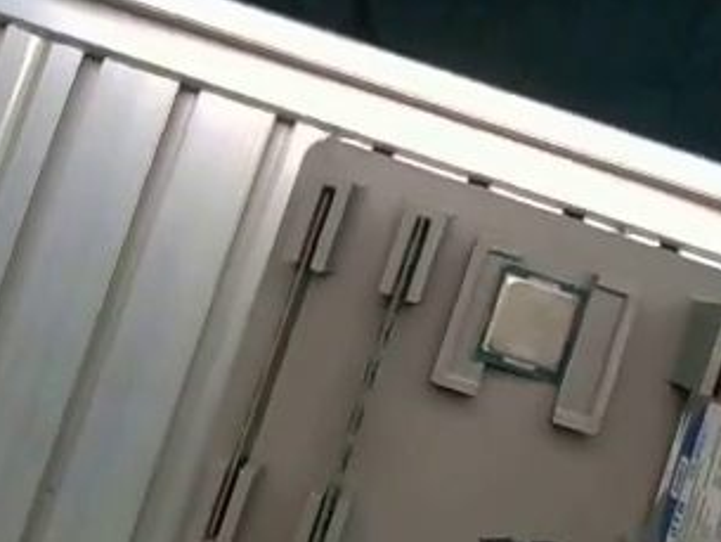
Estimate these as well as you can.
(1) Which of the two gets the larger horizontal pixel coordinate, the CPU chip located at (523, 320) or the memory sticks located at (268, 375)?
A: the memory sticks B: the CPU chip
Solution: B: the CPU chip
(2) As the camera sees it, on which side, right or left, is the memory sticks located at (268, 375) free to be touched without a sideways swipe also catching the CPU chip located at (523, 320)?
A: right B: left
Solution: B: left
